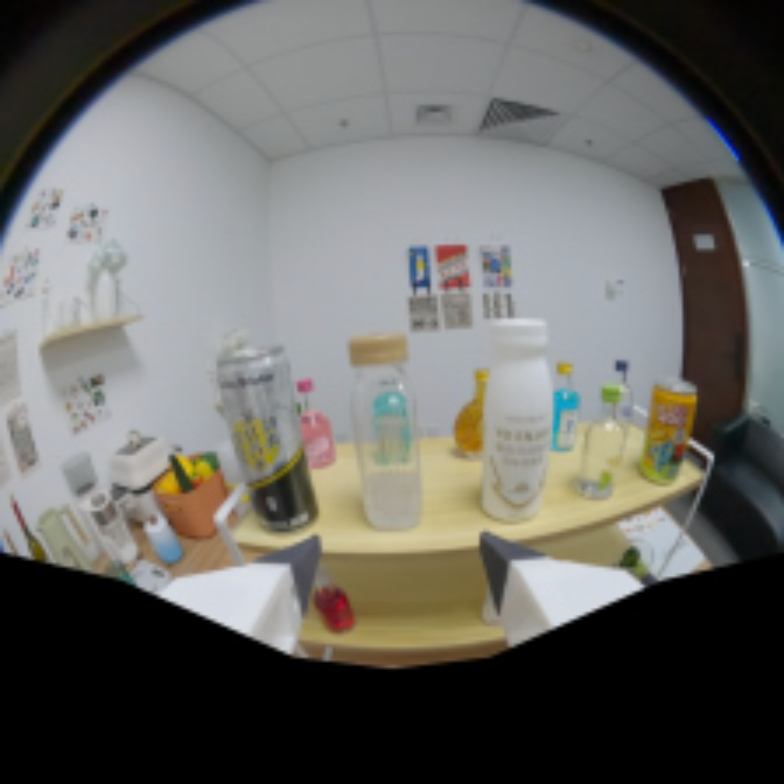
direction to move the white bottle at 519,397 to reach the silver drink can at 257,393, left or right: left
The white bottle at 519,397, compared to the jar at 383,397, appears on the right side in the image.
